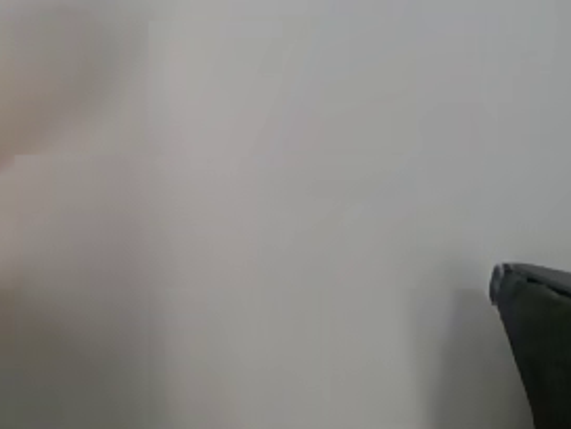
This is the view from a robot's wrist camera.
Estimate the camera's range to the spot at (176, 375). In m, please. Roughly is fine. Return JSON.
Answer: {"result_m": 0.10}
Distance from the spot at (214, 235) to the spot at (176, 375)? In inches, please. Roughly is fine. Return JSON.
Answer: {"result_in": 1}
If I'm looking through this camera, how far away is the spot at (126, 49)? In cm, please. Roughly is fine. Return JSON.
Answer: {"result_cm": 13}
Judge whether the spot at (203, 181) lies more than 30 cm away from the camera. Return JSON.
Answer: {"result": false}
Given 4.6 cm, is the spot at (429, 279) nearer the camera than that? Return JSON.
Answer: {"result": false}
